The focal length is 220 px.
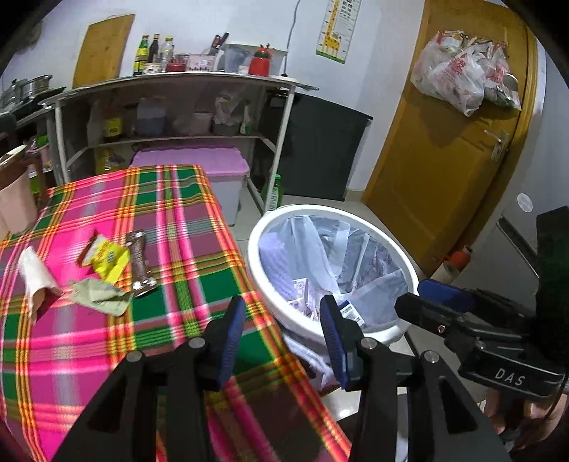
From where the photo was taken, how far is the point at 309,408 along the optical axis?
5.39 inches

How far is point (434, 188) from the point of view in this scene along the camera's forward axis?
3.334 feet

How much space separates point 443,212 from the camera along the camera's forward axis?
98.3 cm

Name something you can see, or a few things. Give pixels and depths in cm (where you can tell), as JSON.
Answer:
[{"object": "yellow door", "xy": [445, 142], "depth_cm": 88.3}, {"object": "pink-lidded box", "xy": [218, 160], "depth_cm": 90.2}, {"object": "plaid-covered table", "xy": [171, 213], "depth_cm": 27.7}, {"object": "crumpled green paper", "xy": [100, 295], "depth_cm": 15.3}, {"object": "brown wrapper", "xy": [139, 263], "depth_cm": 19.6}, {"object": "white tissue", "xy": [36, 274]}]

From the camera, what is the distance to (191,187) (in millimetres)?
337

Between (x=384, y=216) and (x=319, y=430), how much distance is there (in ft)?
5.005

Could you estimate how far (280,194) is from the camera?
3.759ft

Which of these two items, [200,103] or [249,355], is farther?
[200,103]

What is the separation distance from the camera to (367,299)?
349mm

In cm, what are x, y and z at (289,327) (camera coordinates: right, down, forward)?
(0.7, 7.8, 19.4)

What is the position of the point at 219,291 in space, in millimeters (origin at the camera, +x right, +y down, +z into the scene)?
(-61, 46, 206)

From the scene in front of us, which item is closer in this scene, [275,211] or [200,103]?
[275,211]

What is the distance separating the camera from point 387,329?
0.198 metres

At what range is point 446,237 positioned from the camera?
971 mm

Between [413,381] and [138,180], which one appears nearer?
[413,381]

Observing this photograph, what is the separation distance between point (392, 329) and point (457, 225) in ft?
3.635

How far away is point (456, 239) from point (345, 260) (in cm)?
98.5

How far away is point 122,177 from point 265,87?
1051 mm
